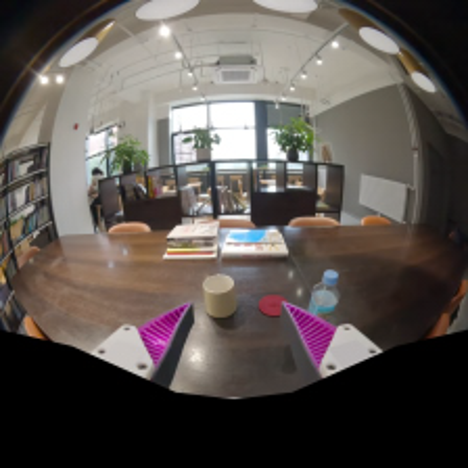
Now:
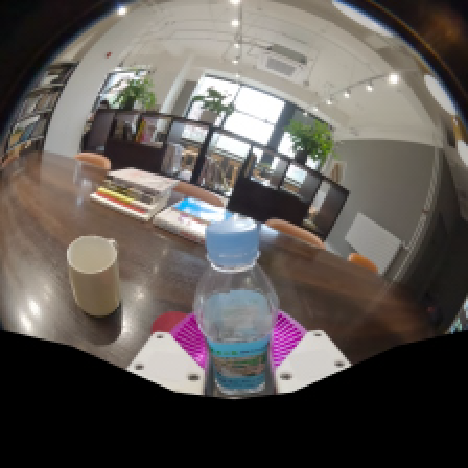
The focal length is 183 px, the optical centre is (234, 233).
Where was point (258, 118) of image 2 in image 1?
[237, 127]
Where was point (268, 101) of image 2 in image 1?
[238, 107]
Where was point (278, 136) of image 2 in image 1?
[263, 135]
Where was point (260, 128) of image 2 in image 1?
[243, 136]
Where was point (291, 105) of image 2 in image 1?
[260, 102]
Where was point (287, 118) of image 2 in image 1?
[262, 116]
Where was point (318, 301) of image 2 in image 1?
[343, 264]
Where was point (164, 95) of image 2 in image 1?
[145, 141]
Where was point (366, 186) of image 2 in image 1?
[358, 148]
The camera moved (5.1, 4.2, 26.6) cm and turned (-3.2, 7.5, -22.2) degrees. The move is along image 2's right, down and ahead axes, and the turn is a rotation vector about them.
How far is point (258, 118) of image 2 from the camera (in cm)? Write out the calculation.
Match in image 1: (237, 127)
Lens distortion: too large to triangulate
Estimated depth ≈ 515.8 cm
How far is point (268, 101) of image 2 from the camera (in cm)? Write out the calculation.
Match in image 1: (238, 107)
Lens distortion: too large to triangulate
Estimated depth ≈ 488.1 cm
